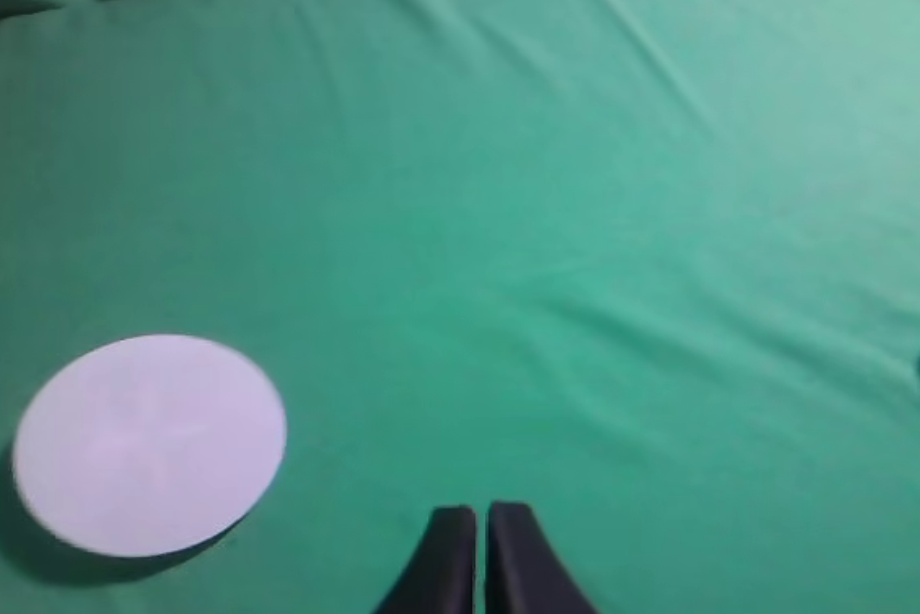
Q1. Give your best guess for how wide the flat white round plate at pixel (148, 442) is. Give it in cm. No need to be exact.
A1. 12 centimeters

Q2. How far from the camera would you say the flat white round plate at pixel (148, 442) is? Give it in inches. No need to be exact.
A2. 15 inches

